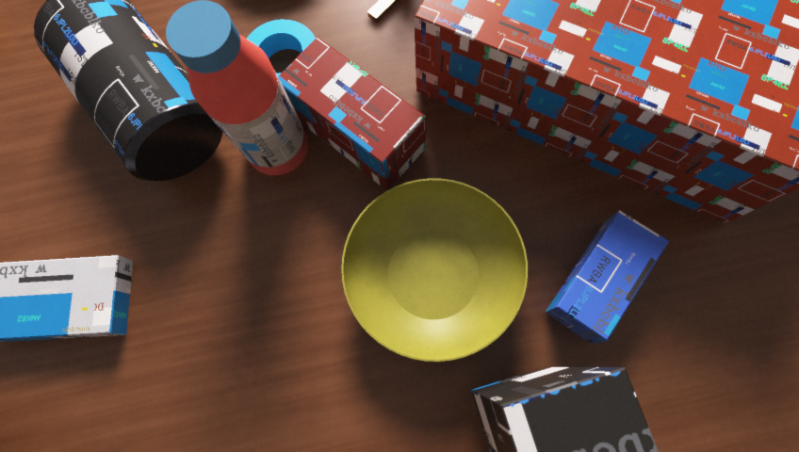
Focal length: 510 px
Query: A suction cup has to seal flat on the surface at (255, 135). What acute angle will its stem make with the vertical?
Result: About 90 deg.
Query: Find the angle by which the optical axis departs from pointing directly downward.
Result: About 16 deg.
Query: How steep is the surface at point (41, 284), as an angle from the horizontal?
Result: About 0 deg.
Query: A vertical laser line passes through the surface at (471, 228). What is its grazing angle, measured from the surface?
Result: About 56 deg.
